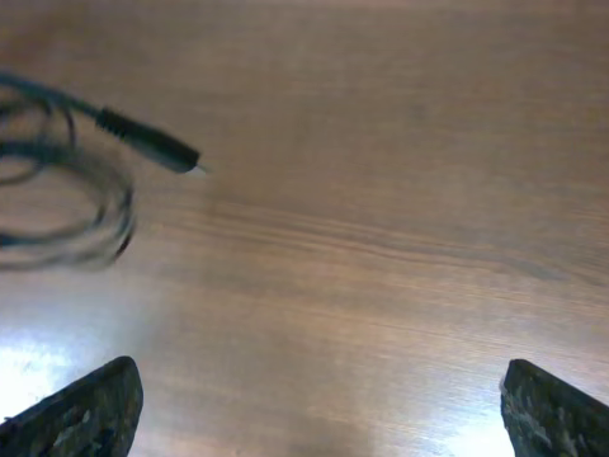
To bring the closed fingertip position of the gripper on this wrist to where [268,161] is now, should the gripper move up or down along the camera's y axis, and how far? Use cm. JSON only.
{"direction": "up", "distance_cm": 10.9}

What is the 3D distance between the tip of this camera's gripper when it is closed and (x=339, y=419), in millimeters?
382

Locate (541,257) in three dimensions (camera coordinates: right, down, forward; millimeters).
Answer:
(241, 29, 405)

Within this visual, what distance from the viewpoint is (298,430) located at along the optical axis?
44.3 centimetres

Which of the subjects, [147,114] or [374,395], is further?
[147,114]

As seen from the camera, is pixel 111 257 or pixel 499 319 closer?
pixel 499 319

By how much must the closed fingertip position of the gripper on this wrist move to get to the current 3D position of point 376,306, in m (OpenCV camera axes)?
(0.072, 0.048, 0.339)

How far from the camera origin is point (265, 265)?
458mm

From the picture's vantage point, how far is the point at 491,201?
0.42 m

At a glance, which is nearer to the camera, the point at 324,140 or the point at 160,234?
the point at 324,140

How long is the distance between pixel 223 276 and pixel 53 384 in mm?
248

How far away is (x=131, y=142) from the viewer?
0.49 meters

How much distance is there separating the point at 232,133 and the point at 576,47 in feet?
1.24

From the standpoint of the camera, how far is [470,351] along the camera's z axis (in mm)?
414

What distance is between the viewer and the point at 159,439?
1.547 ft

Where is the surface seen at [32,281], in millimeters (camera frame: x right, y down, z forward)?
(-329, 64, 511)

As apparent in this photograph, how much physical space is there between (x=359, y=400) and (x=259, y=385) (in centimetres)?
11.0

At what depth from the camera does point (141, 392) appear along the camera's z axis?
0.10m

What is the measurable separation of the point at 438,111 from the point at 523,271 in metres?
0.19

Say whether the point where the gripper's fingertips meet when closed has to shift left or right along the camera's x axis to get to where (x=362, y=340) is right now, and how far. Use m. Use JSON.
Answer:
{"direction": "right", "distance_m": 0.057}

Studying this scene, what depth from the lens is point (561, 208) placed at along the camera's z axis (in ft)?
1.32

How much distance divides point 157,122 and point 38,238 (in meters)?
0.20

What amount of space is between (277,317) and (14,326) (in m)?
0.33

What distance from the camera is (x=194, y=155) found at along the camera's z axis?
47.8cm

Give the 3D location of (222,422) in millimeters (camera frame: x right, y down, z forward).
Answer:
(-90, 214, 459)
